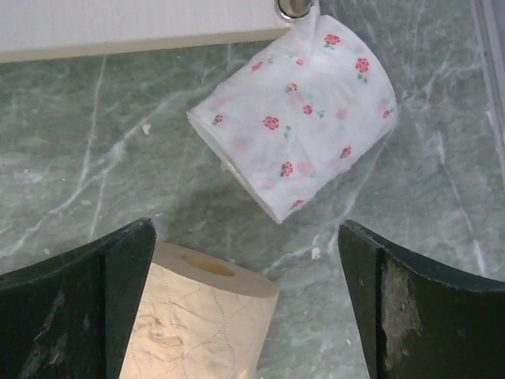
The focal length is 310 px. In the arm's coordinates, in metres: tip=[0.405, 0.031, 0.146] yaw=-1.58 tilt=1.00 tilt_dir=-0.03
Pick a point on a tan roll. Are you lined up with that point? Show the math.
Tan roll: pixel (206, 309)
Where the gripper would land if it went straight down: (251, 223)
Gap right in the image ~ -0.027 m
Gap up in the image ~ -0.050 m
Image right, in the arm's axes = (cos(yaw), sin(yaw)) = (cos(-1.58), sin(-1.58)) = (-0.009, -1.000)
Image up, in the arm's axes = (-sin(yaw), cos(yaw)) = (1.000, -0.009)
Move = gap right * image right + gap up * image up = -0.027 * (-0.009, -1.000) + (-0.050) * (1.000, -0.009) = (-0.050, 0.027) m
New position = tip + move = (0.405, 0.031) + (-0.050, 0.027) = (0.355, 0.058) m
Length of the move = sqrt((-0.050)**2 + 0.027**2) = 0.057 m
Lined up (within 0.02 m)? 0.057 >= 0.02, so no
